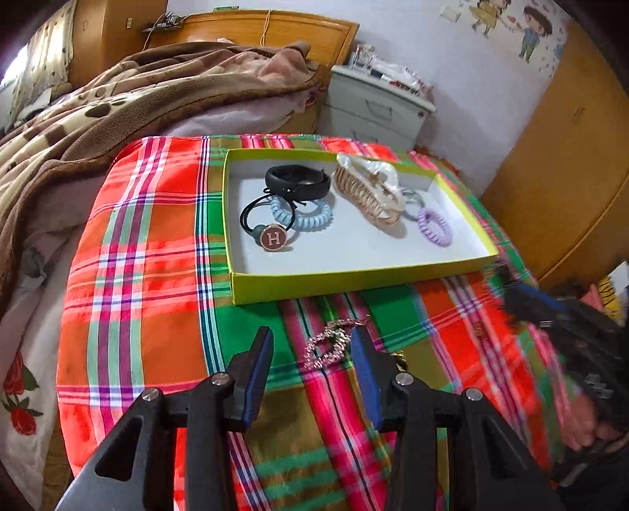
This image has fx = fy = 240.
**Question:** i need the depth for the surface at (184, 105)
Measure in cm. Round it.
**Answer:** 34 cm.

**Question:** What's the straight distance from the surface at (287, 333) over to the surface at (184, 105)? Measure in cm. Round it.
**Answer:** 47 cm.

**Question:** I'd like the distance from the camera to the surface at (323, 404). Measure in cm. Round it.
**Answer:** 13 cm.

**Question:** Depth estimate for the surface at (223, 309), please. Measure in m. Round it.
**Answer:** 0.15 m.

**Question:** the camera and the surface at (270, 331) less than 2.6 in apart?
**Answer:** No.

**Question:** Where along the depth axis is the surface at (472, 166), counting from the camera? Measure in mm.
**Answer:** 1074 mm.

